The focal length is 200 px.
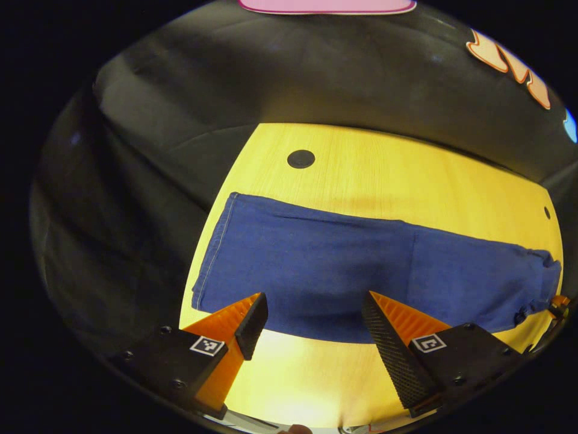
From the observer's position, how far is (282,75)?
0.25m

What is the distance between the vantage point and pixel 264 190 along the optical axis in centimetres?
30.3

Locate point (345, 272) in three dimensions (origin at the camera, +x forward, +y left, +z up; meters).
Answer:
(0.223, -0.070, -0.078)

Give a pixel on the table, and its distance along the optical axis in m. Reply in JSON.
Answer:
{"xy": [397, 175], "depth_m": 0.279}

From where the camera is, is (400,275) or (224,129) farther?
(224,129)

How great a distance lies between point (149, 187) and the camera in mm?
463

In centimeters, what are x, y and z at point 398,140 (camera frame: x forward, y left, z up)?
(31.6, -21.8, 18.1)

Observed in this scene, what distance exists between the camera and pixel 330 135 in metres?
0.34

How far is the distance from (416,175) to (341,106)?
0.650 ft

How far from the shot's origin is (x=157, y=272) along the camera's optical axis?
1.569ft

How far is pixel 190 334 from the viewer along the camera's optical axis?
0.234 ft

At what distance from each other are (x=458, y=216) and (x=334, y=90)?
0.32 metres

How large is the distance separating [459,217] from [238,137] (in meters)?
0.52

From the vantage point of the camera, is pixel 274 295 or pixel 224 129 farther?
pixel 224 129

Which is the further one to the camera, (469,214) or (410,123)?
(410,123)

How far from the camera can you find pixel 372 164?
296 mm

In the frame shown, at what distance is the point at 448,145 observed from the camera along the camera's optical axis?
0.28m

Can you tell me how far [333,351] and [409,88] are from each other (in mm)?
452
